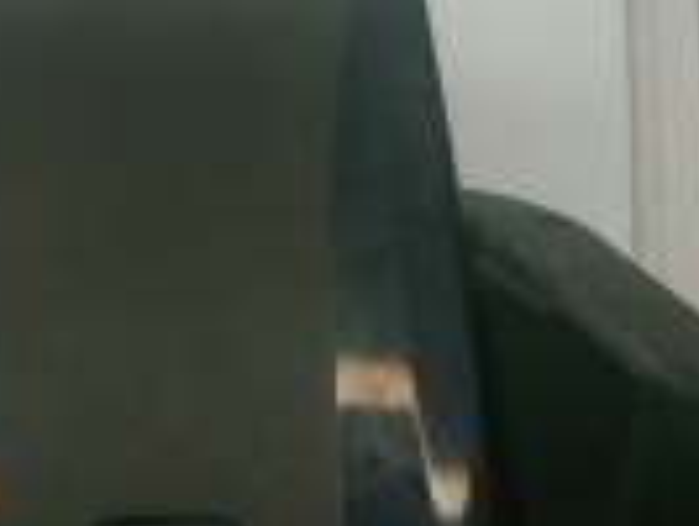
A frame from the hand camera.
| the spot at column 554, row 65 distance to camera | 18.0 cm |
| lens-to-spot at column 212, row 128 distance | 8.9 cm |
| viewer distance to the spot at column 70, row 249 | 8.1 cm |
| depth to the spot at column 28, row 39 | 9.0 cm |
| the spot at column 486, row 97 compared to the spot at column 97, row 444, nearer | the spot at column 97, row 444 |
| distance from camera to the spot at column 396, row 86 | 9.5 cm |
